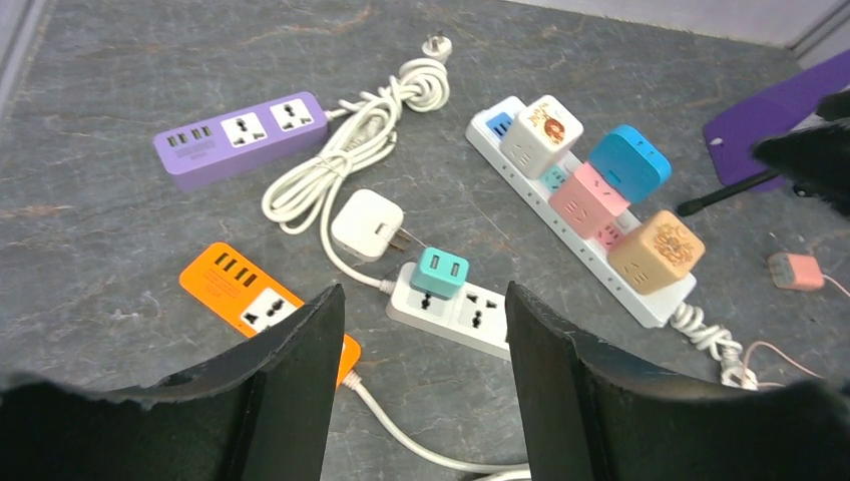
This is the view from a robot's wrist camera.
### One statement says the long white power strip near [651, 306] is right of the image centre; another says it is left. Which should be accepted, the second or the first?
(A) the second
(B) the first
B

### To tow the long white power strip near [651, 306] over to the purple power strip near [241, 140], which way should the robot drag it, left or right?
(A) right
(B) left
B

### Which way should I slide the crop box to centre the orange power strip near [256, 302], left or right?
(A) right
(B) left
B

